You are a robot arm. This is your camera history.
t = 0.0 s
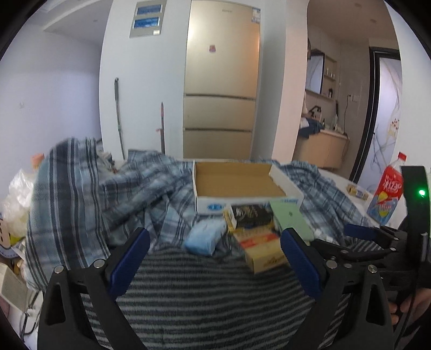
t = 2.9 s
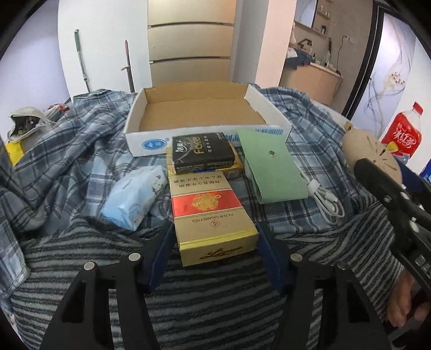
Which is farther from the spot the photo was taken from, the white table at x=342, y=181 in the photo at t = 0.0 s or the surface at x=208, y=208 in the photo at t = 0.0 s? white table at x=342, y=181 in the photo at t = 0.0 s
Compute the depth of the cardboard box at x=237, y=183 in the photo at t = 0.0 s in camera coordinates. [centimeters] 44.1
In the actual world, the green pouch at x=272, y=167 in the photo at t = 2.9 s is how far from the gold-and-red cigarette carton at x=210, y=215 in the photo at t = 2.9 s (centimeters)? 9.3
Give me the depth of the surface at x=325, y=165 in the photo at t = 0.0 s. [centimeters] 158.0
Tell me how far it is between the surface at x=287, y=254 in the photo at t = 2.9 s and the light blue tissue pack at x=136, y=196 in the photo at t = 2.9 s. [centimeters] 12.6
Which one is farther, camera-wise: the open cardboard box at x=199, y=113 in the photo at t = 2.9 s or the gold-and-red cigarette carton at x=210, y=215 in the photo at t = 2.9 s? open cardboard box
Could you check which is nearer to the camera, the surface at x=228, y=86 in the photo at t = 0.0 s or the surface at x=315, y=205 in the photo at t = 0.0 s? surface at x=315, y=205 in the photo at t = 0.0 s
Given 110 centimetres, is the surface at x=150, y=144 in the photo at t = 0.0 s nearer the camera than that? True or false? false
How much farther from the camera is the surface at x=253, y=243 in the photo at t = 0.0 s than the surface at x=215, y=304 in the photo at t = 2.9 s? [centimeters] 11.9
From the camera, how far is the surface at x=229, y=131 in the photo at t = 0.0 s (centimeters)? 117.5
